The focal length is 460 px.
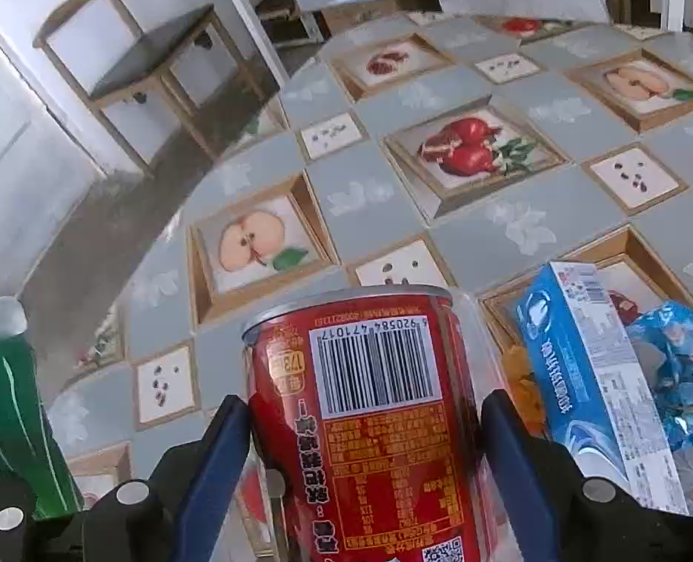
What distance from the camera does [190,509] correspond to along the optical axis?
0.073 metres

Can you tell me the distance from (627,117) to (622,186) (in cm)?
9.6

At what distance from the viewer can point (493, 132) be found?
384mm

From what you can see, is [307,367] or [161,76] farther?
[161,76]

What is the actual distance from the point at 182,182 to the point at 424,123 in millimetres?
1204

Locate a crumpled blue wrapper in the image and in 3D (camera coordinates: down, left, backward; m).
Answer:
(683, 371), at (0.046, -0.173, -0.185)

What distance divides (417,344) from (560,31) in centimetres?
54.5

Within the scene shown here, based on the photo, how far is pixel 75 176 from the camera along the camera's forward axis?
1.615 m

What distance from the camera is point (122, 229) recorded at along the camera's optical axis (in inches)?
56.20

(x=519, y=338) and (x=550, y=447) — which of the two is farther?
(x=519, y=338)

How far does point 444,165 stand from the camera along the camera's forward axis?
37.9 centimetres

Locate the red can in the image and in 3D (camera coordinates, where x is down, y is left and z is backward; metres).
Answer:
(375, 460), at (0.039, -0.006, -0.094)

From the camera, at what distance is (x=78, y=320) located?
125.8cm

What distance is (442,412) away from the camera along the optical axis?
100mm

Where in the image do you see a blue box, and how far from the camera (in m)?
(597, 386), 0.186 m

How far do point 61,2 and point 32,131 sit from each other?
1.721 ft

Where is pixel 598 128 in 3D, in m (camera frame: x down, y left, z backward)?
(-0.138, -0.224, -0.347)

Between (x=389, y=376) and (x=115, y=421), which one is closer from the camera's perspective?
(x=389, y=376)

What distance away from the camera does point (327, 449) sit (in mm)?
95

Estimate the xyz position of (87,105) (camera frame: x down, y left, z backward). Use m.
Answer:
(-0.565, 0.835, -1.217)
